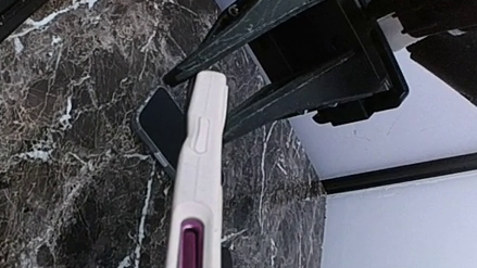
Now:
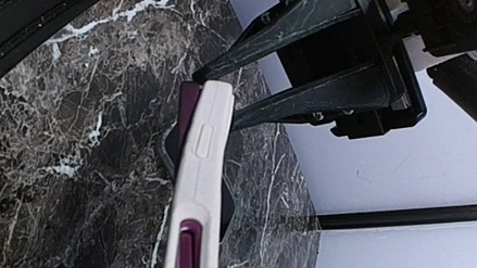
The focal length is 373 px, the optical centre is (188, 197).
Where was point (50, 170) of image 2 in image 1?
[23, 156]
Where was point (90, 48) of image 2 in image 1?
[53, 37]
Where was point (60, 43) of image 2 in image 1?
[21, 37]
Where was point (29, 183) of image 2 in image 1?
[4, 171]
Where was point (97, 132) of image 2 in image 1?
[68, 116]
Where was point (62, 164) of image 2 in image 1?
[35, 149]
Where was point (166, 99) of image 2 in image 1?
[138, 77]
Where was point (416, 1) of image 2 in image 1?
moved
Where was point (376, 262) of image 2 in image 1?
[385, 220]
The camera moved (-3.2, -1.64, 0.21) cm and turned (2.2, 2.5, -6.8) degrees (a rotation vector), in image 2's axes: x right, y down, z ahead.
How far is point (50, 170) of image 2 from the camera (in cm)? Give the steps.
Match in image 1: (23, 156)
Lens distortion: too large to triangulate
Estimated depth ≈ 25.4 cm
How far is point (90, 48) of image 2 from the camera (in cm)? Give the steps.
Match in image 1: (53, 37)
Lens distortion: too large to triangulate
Estimated depth ≈ 29.2 cm
